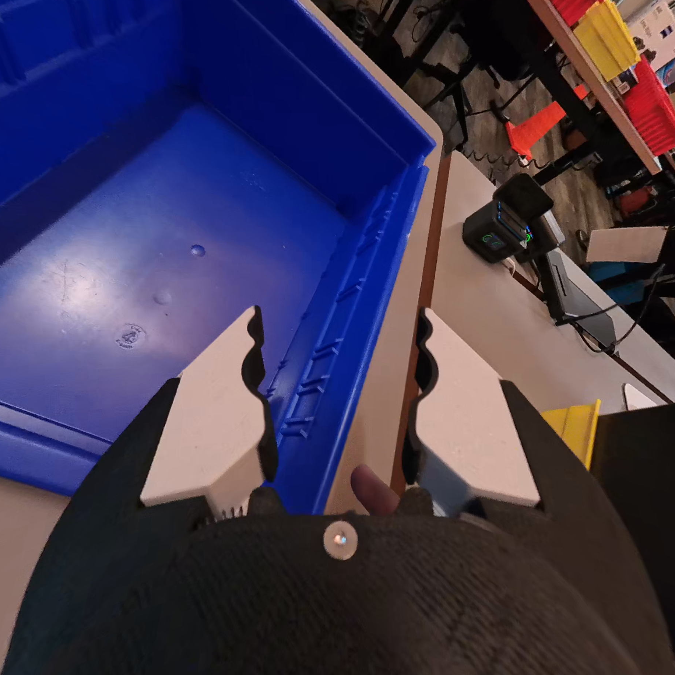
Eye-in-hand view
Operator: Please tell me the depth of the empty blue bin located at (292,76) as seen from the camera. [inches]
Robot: 8.5
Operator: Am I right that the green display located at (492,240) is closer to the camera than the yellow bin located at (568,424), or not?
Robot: Nope.
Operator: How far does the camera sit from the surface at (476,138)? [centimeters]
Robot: 225.3
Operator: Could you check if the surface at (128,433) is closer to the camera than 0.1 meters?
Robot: Yep.
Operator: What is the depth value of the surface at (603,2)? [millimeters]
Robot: 1030
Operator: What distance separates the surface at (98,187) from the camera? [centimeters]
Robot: 19.4
